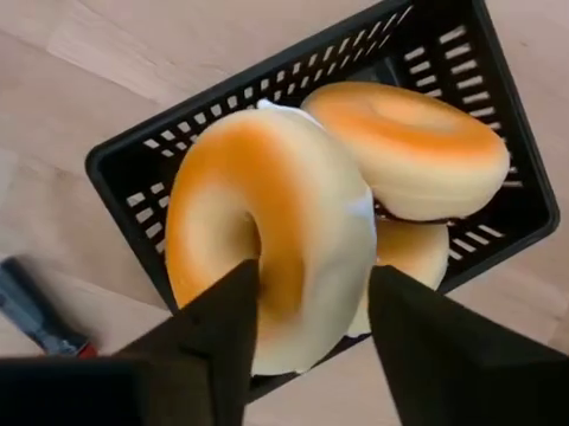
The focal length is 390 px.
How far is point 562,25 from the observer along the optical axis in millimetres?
200

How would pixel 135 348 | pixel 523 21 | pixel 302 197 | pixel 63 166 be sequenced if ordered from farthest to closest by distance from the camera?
pixel 523 21, pixel 63 166, pixel 302 197, pixel 135 348

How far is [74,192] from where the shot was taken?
179 mm

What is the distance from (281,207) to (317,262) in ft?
0.052

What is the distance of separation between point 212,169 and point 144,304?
0.374 ft

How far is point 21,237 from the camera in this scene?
17.9 cm

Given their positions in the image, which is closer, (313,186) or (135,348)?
(135,348)

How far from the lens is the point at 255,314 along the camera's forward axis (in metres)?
0.093

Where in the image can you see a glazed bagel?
(263, 237)

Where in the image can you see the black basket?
(460, 47)

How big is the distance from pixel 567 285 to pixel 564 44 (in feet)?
0.443

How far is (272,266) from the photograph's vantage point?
0.099 metres

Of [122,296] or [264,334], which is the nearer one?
[264,334]

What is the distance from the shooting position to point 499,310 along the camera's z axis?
0.223 meters

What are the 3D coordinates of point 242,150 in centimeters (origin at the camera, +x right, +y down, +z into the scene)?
(-1.1, -1.7, 10.2)

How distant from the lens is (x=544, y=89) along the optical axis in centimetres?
20.5

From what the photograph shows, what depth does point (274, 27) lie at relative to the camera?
0.180 m

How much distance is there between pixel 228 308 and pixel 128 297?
13.7 cm

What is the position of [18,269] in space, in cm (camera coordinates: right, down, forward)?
(-12.4, 2.6, 17.7)
